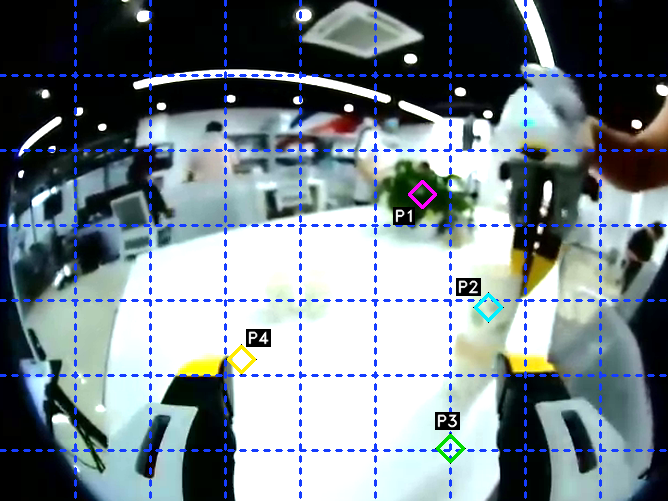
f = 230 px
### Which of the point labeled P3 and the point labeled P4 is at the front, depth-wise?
The point labeled P3

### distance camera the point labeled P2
Approx. 181 mm

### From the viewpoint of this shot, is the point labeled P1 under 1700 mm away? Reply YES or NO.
YES

